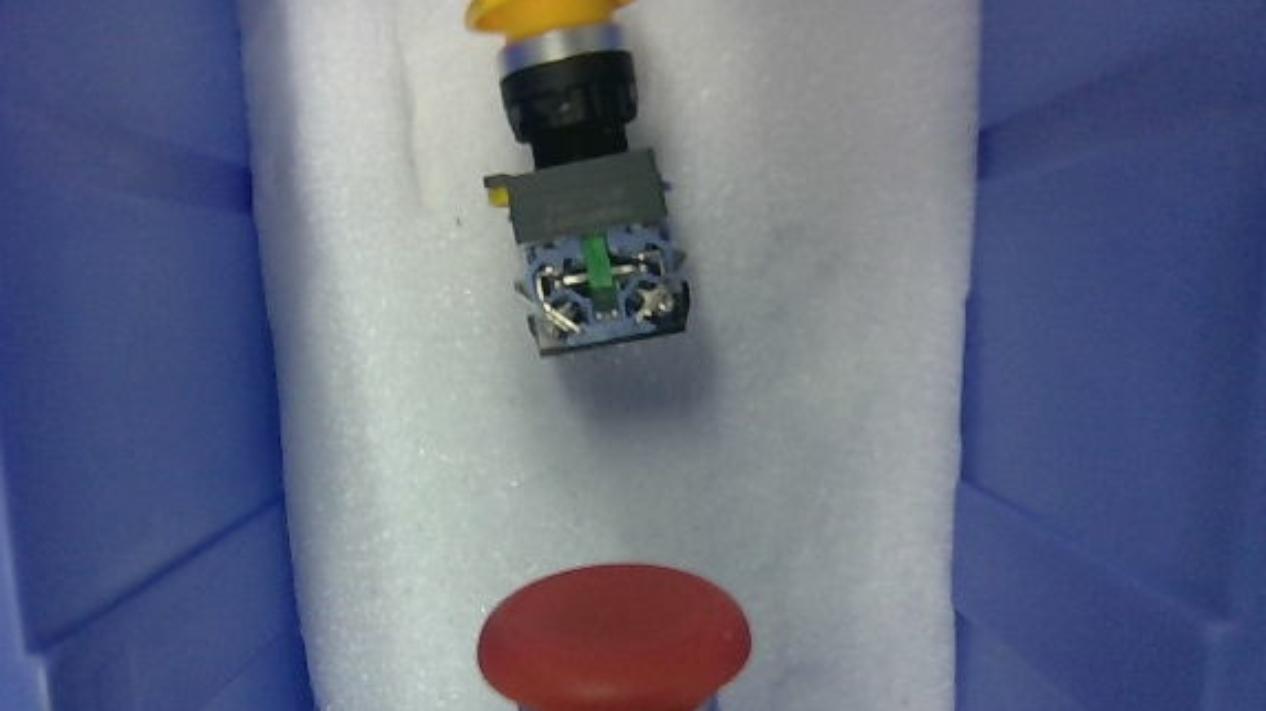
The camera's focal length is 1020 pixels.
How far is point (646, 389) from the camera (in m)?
0.255
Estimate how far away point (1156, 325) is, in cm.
17.0
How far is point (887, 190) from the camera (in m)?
0.242
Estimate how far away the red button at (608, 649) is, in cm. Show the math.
Actual size ≈ 3.8 cm
Opposite edges: (478, 649), (750, 649)
Size in the image = 750 - 478 = 272 px
Distance from the camera = focal length · actual size / size in the image = 1020 · 3.8 / 272 = 14.2 cm
